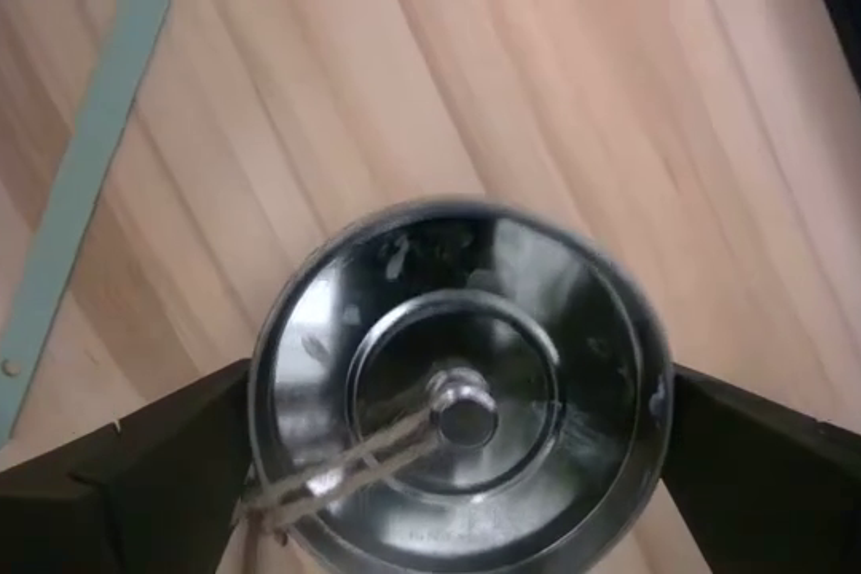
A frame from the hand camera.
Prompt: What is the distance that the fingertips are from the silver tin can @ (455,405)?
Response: Roughly 0.6 inches.

